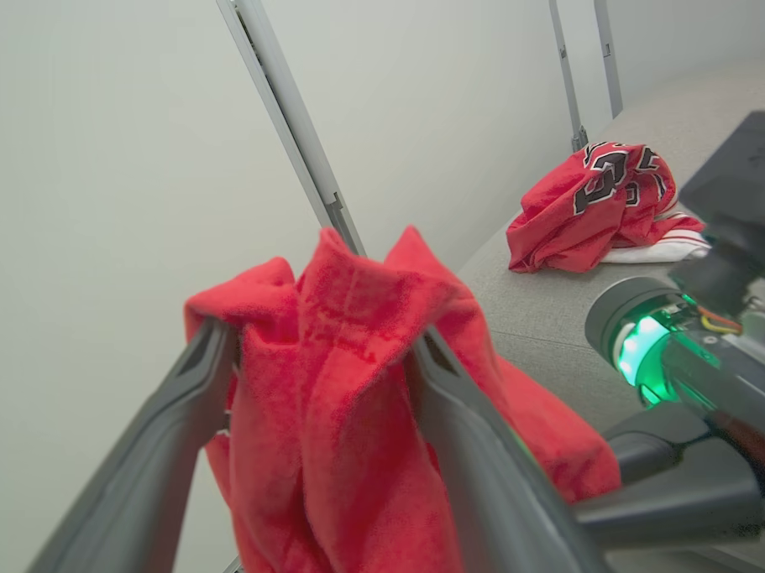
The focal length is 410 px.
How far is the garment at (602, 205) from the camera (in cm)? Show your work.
Physical span ≈ 13.8 cm
Edge pixels: (595, 143), (609, 260)
Span in the image = sqrt((609 - 595)^2 + (260 - 143)^2) = 118 px
Distance = focal length * physical span / span in the image = 410 * 13.8 / 118 = 47.9 cm
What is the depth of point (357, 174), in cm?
84.1
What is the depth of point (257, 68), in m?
0.682
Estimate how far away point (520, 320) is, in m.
0.507
